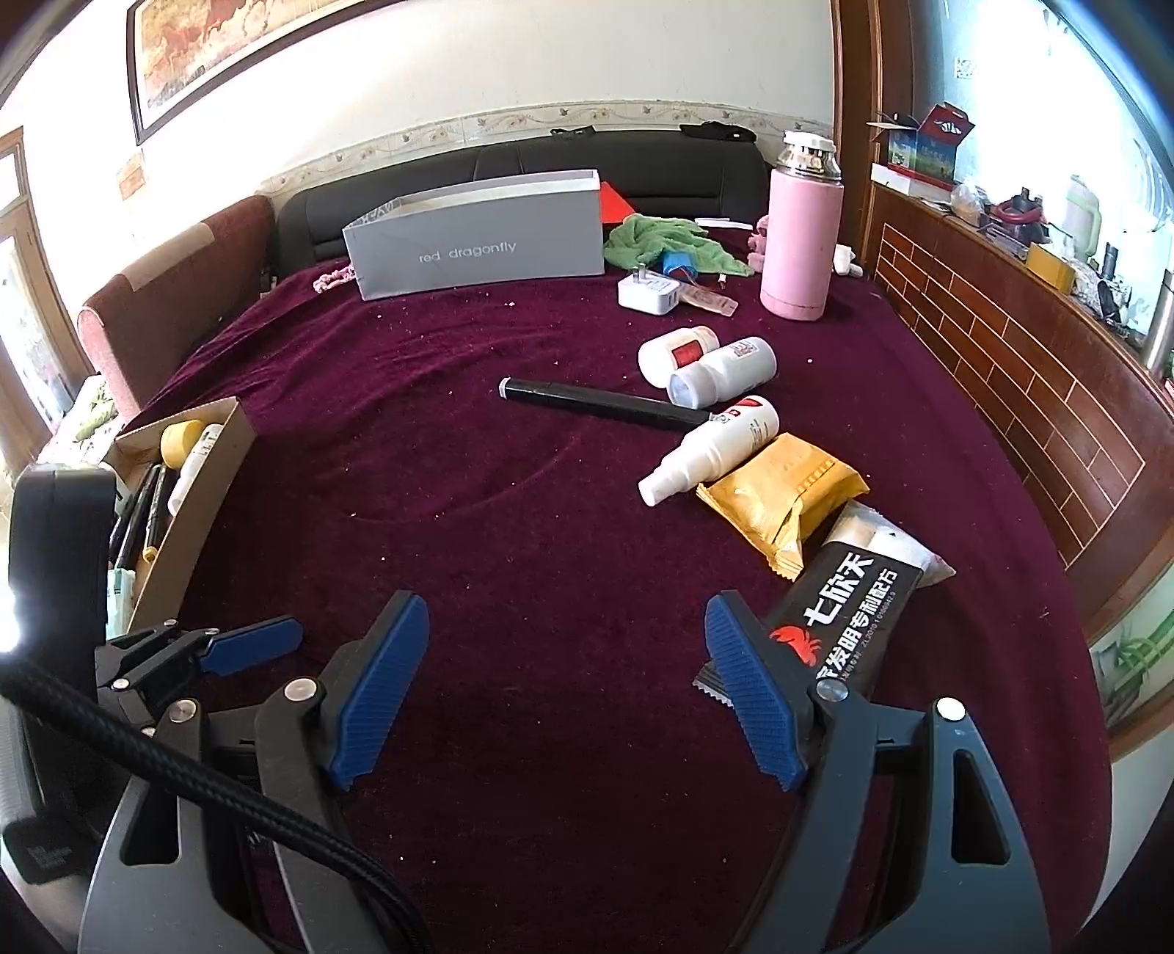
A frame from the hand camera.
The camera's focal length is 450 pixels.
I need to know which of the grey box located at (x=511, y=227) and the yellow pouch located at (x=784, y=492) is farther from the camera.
grey box

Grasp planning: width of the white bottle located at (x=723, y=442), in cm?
2.9

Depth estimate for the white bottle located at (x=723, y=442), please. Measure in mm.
227

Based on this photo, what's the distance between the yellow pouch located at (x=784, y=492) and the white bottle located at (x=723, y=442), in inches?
1.7

